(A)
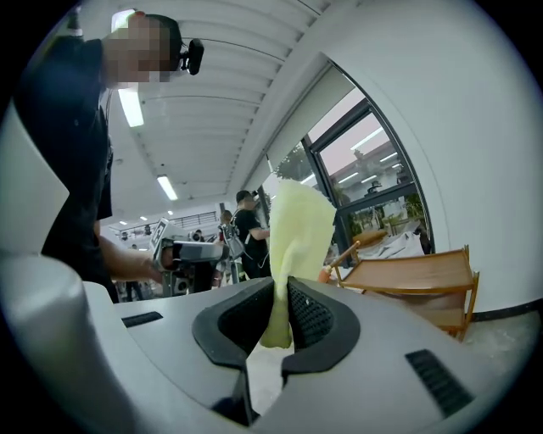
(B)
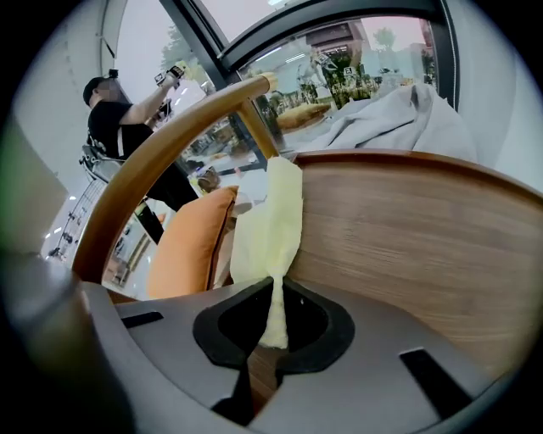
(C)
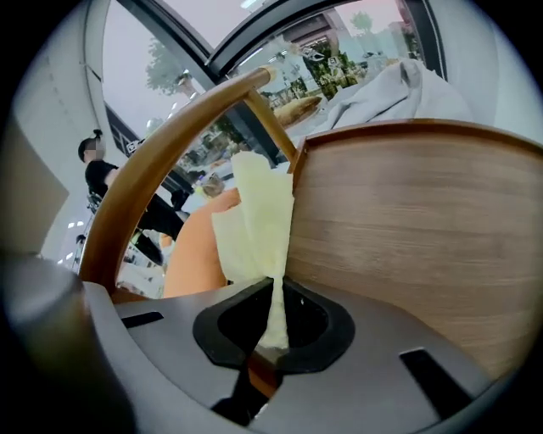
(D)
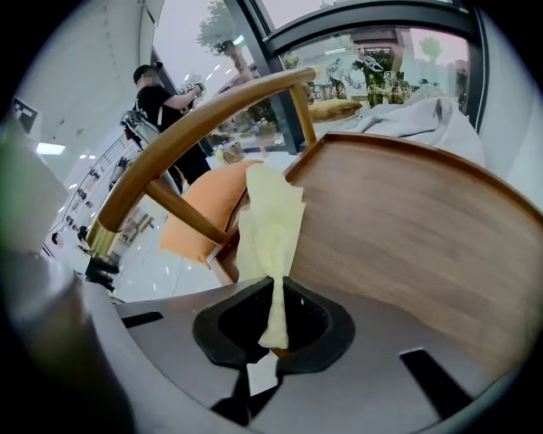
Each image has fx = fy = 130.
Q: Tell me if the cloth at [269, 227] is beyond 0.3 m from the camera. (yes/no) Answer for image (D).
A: No.
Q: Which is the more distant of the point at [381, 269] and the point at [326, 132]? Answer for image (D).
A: point at [326, 132]
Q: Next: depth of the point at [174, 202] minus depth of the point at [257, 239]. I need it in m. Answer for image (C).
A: 1.63
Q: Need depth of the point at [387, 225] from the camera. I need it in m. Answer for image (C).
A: 0.08
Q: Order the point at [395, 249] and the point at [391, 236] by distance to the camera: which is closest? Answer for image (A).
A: point at [395, 249]
